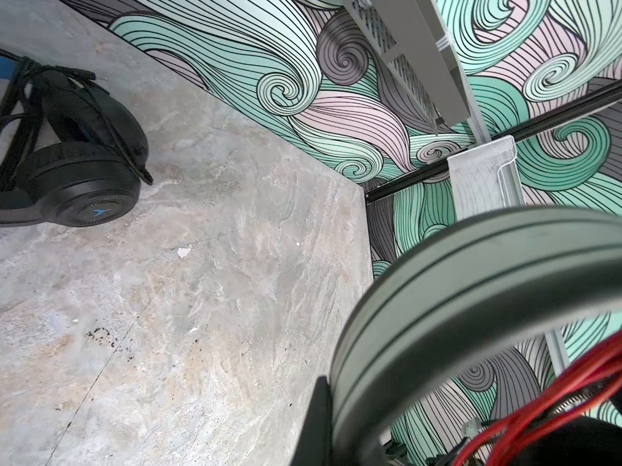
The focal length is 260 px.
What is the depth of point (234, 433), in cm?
40.7
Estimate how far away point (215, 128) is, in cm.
51.2
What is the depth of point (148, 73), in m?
0.437
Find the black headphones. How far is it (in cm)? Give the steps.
Location: (71, 183)
Endpoints: (59, 223), (60, 66)
Size in the image = sqrt((60 - 59)^2 + (223 - 66)^2) = 157 px
True size ≈ 16.4 cm
Depth = focal length * true size / size in the image = 260 * 16.4 / 157 = 27.2 cm
